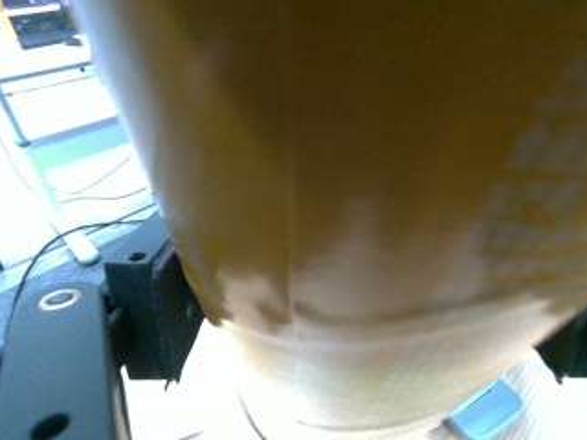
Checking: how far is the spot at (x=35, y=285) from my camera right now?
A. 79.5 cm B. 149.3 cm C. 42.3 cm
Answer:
B
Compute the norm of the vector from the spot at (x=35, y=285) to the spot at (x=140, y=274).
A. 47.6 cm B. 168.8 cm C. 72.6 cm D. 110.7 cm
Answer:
B
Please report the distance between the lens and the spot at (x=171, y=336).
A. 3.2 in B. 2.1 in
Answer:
A
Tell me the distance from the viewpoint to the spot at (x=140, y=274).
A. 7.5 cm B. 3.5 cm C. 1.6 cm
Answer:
A
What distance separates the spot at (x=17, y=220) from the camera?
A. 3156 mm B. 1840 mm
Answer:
B
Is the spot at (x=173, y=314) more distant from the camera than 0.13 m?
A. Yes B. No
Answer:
B
